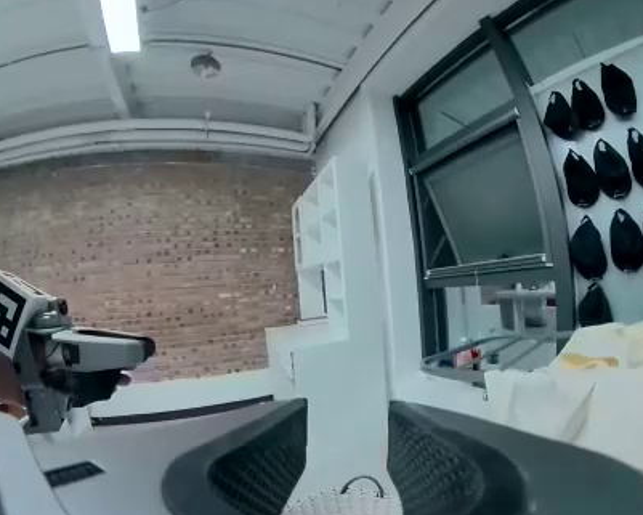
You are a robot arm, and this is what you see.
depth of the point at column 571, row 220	0.77 metres
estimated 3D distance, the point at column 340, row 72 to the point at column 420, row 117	0.81 metres
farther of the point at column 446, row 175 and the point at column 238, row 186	the point at column 238, row 186
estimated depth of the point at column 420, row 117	1.82 metres
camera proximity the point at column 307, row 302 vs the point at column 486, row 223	the point at column 486, row 223
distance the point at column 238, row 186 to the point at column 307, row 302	1.35 metres
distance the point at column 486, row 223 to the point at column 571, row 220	0.60 metres
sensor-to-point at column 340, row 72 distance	1.91 metres
